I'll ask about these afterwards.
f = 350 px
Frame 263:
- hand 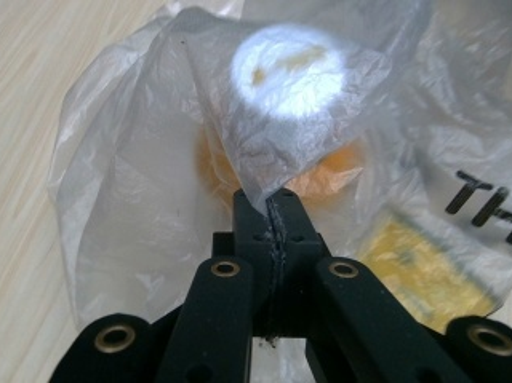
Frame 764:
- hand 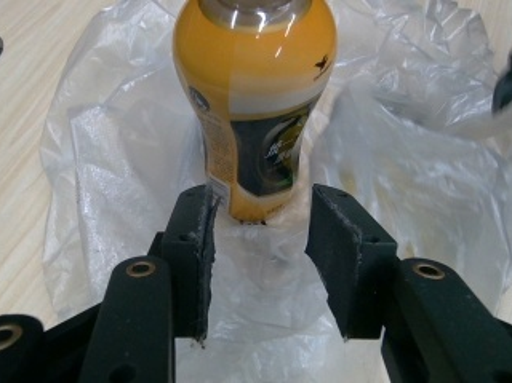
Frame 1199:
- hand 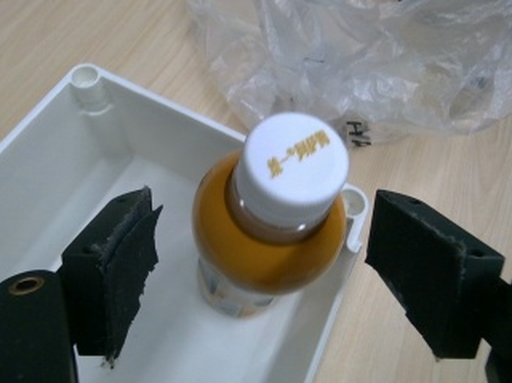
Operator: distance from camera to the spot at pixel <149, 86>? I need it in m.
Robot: 0.303
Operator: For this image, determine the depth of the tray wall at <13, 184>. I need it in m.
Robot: 0.192
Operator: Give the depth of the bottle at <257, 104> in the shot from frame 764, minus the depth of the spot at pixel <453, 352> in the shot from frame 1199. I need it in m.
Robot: 0.042
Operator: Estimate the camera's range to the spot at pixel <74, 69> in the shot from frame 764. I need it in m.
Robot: 0.204
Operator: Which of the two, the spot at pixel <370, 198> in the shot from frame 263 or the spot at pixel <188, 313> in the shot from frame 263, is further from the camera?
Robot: spot at pixel <370, 198> in the shot from frame 263
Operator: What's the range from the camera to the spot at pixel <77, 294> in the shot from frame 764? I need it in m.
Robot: 0.200
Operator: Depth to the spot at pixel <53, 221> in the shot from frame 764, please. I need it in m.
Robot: 0.204
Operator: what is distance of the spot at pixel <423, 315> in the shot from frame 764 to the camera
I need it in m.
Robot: 0.061
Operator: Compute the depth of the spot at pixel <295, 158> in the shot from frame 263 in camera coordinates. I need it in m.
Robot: 0.100
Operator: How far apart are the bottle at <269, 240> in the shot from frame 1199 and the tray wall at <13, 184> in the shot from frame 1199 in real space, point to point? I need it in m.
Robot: 0.168
